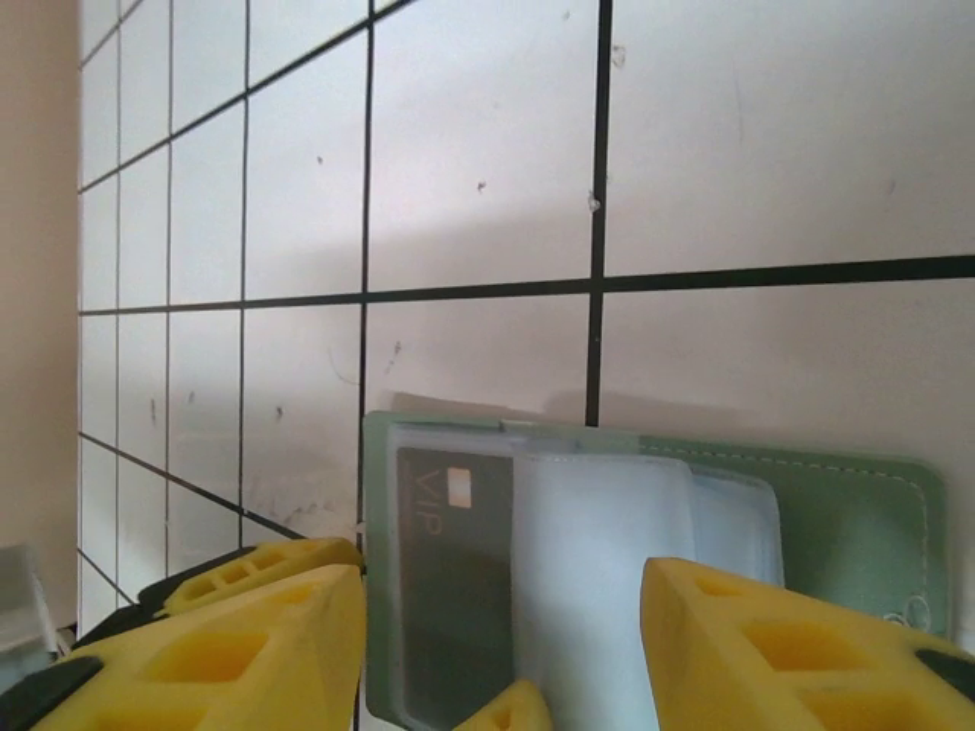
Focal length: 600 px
What is the projected distance from the fingertips to the dark rectangular credit card at [454, 494] along the approach direction in m? Answer in JSON. -> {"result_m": 0.072}
Gripper needs to go left or right to reach the dark rectangular credit card at [454, 494]? Answer in JSON. -> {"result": "left"}
